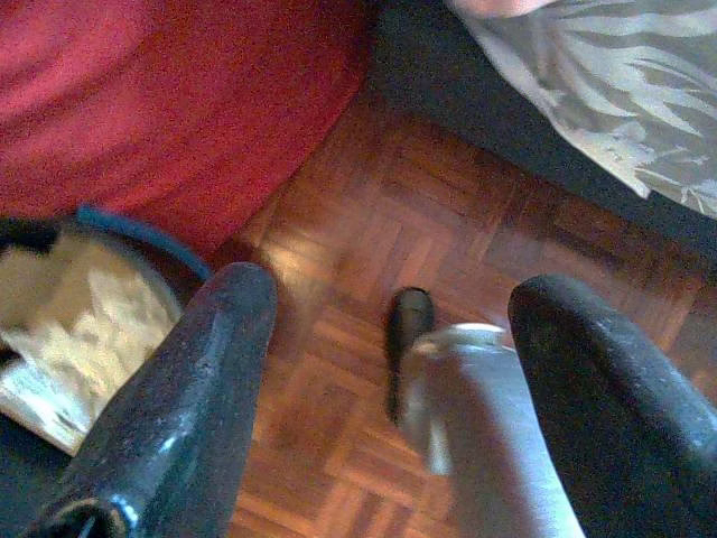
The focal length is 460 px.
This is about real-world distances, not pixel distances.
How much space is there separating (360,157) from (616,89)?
13.79 inches

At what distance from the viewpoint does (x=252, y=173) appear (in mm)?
506

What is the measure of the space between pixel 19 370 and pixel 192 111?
349mm

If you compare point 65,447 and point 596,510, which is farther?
point 65,447

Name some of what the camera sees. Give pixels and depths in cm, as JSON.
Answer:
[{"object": "wooden floor", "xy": [370, 281], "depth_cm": 65.3}]

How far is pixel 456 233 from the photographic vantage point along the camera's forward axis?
650 mm

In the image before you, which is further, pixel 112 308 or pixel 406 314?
pixel 406 314

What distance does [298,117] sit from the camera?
20.12 inches

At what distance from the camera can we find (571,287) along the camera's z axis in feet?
0.287

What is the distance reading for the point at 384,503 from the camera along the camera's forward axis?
0.660 meters

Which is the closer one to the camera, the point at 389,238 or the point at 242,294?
the point at 242,294

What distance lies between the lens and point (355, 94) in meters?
0.584

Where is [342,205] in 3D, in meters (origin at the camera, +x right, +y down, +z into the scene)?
(-0.022, -0.091, 0.650)

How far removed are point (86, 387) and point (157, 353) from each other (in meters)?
0.531

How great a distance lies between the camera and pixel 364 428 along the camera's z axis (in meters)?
0.657

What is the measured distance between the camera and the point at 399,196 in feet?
2.130

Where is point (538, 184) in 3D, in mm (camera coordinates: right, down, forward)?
(262, -123, 648)

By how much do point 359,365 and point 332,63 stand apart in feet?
1.317
